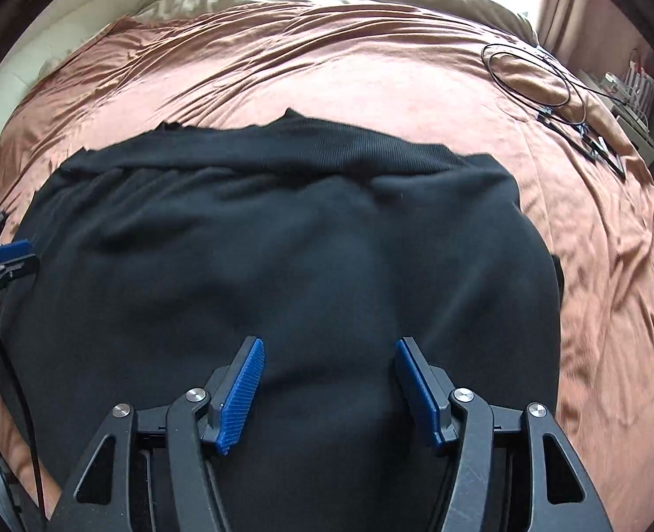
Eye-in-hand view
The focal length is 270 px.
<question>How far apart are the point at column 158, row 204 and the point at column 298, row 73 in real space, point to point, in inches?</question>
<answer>Around 10.1 inches</answer>
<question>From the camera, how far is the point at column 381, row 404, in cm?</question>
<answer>Around 10.7 centimeters</answer>
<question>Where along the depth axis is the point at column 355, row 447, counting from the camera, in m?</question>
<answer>Around 0.098 meters</answer>
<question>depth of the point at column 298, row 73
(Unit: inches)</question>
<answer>Around 11.7 inches</answer>
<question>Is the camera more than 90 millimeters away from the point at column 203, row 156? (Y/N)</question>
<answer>Y</answer>
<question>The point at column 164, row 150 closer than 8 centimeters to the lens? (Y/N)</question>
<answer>N</answer>
